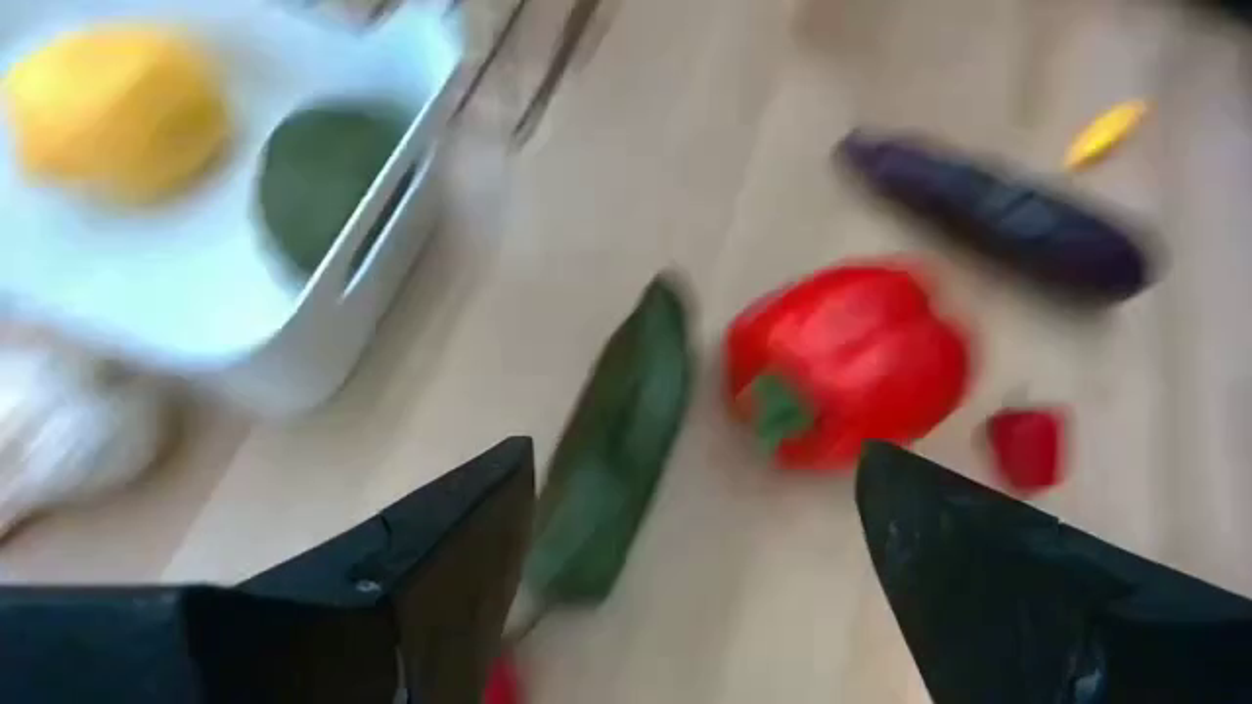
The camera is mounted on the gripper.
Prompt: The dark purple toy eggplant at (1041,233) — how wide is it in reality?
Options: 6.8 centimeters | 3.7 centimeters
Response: 3.7 centimeters

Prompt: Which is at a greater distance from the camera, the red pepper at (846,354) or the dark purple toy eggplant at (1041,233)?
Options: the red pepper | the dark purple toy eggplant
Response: the dark purple toy eggplant

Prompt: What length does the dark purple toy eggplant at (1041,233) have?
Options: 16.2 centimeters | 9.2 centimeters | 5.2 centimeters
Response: 16.2 centimeters

